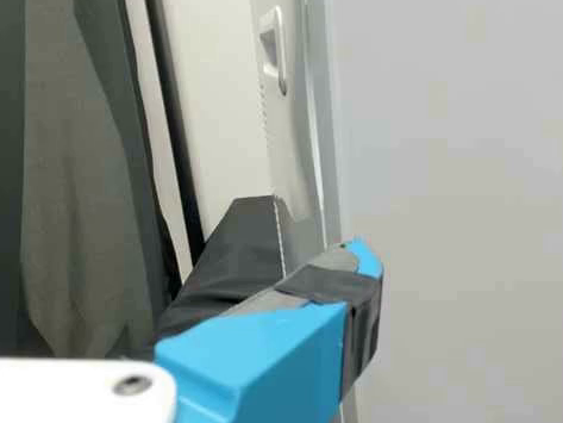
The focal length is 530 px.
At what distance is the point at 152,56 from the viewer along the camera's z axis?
152.5 cm

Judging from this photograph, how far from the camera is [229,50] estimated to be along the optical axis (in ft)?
4.533

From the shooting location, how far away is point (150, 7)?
1.464 m

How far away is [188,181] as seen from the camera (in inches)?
64.30

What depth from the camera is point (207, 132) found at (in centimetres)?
152.9

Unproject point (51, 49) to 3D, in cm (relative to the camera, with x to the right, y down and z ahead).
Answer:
(-31.4, -22.2, 73.8)

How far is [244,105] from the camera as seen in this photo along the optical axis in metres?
1.410

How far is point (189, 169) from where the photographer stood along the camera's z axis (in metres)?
1.622

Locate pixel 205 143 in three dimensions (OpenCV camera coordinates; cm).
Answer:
(-22.2, -19.8, 154.6)

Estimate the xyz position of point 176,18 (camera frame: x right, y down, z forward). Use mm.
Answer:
(-286, -528, 1457)

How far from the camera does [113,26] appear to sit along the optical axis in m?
0.864

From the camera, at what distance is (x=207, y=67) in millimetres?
1446
